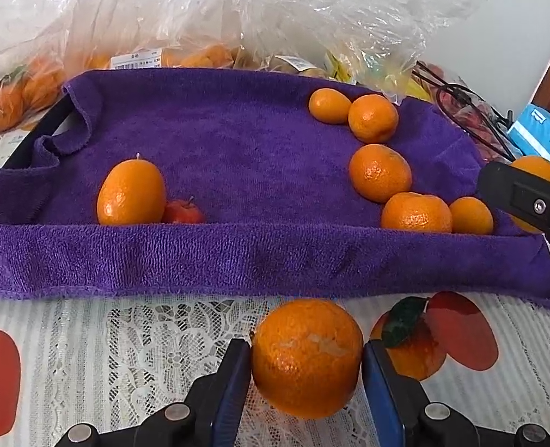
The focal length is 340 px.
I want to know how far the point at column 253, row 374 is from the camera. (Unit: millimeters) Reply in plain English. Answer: The range from the camera to the point at column 253, row 374 is 107 mm.
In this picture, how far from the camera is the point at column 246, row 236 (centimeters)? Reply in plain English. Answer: From where the picture was taken, the point at column 246, row 236 is about 13.3 cm away.
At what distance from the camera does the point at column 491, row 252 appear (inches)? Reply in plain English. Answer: Looking through the camera, the point at column 491, row 252 is about 6.3 in away.
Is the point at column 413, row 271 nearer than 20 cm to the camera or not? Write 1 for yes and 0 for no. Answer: 1
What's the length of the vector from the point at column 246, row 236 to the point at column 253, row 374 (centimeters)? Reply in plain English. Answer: From the point at column 246, row 236 to the point at column 253, row 374 it is 5.3 cm.
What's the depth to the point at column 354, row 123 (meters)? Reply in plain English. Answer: The camera is separated from the point at column 354, row 123 by 0.269 m.
